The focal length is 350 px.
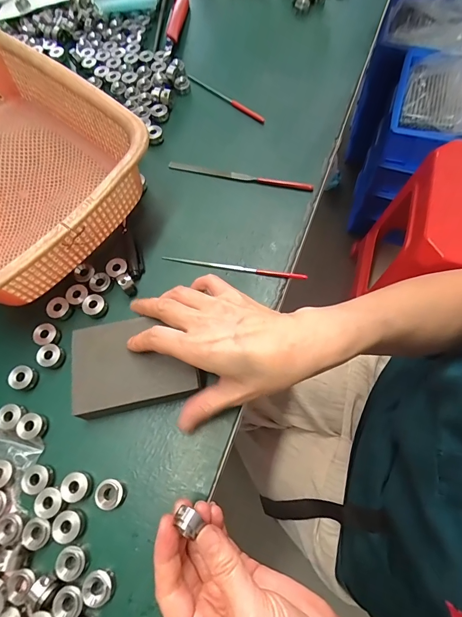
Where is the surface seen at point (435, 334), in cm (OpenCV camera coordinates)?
(16.5, 2.1, 28.2)

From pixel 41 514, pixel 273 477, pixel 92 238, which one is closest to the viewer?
pixel 41 514

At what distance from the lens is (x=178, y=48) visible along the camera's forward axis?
0.453m

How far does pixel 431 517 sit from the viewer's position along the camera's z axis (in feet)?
0.715

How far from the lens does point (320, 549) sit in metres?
0.404

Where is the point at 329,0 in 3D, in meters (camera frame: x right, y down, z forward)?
(0.137, -0.428, 0.482)

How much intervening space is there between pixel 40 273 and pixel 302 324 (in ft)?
0.709

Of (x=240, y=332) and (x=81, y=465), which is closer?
(x=240, y=332)

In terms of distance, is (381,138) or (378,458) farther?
(381,138)

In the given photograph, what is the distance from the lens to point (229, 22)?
0.503m

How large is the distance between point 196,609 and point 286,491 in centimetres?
25.9

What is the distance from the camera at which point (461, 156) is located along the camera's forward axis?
688 mm

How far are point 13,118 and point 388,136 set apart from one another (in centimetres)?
78.4

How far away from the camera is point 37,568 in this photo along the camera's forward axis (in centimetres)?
25.1

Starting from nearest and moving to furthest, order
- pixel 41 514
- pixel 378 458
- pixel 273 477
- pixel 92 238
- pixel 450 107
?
pixel 41 514 < pixel 92 238 < pixel 378 458 < pixel 273 477 < pixel 450 107

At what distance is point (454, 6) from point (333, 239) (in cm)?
64.4

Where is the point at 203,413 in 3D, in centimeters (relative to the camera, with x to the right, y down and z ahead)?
(-2.0, 7.7, 25.7)

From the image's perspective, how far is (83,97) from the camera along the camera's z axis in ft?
1.053

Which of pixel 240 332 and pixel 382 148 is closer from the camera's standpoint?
pixel 240 332

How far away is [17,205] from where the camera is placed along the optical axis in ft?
1.222

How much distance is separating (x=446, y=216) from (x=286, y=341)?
73.6 centimetres

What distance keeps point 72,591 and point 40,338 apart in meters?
0.184

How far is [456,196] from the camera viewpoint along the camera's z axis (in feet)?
2.455
